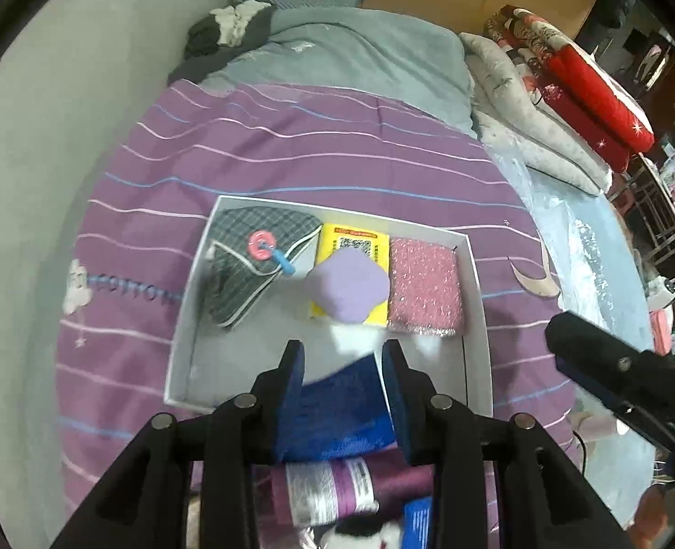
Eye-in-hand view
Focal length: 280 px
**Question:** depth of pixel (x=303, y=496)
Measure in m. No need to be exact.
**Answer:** 0.15 m

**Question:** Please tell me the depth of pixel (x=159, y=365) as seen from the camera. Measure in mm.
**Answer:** 190 mm

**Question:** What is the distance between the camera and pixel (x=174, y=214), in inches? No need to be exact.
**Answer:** 10 in

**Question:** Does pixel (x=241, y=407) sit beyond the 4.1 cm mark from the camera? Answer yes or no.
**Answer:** yes

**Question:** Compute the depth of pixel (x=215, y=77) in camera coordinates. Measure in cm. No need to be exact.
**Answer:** 40 cm

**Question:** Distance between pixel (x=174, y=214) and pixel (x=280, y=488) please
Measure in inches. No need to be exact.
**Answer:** 10 in

